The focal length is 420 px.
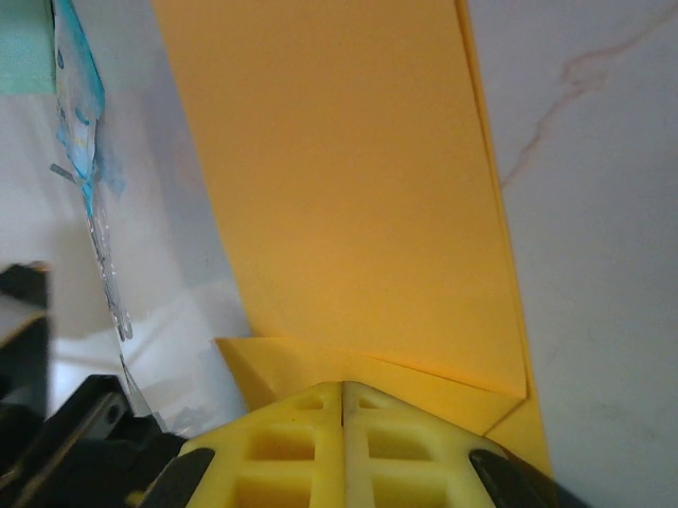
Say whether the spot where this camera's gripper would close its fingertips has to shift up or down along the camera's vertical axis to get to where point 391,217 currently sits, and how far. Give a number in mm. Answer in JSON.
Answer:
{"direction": "up", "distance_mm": 40}

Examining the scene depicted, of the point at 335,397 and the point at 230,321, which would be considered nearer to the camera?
the point at 335,397

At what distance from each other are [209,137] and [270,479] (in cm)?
9.9

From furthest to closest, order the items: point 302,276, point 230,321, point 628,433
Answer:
point 230,321, point 302,276, point 628,433

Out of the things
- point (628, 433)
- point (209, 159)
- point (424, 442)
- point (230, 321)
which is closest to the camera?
point (628, 433)

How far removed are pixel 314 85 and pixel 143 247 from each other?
0.234 meters

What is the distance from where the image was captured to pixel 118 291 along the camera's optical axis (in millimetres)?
481

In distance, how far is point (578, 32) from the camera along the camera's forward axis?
0.043 meters

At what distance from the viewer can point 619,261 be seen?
0.045 meters

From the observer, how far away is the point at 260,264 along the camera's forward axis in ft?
0.391

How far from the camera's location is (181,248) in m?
0.194

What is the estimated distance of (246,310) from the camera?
137 mm

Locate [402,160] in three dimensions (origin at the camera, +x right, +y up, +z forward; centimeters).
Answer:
(1.0, 1.5, 6.7)

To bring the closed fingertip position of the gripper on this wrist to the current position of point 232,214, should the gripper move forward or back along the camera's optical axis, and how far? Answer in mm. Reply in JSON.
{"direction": "forward", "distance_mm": 31}

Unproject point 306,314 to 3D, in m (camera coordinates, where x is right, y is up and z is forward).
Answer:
(-0.008, -0.015, 0.105)

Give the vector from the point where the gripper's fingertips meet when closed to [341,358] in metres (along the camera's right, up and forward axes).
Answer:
(0.000, 0.010, 0.002)

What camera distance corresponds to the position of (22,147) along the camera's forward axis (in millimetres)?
592

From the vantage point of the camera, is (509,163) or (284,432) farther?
(284,432)

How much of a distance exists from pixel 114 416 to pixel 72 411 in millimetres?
17

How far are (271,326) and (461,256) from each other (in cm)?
7.6

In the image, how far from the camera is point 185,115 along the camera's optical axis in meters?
0.134

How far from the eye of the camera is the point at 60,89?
12.64 inches

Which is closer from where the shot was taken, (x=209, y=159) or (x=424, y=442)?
(x=424, y=442)

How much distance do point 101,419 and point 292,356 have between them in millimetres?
79

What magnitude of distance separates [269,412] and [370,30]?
0.221ft

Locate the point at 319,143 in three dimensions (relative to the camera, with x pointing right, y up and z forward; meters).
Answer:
(-0.003, 0.022, 0.083)

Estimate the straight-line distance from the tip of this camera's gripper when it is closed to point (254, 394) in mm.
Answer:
56
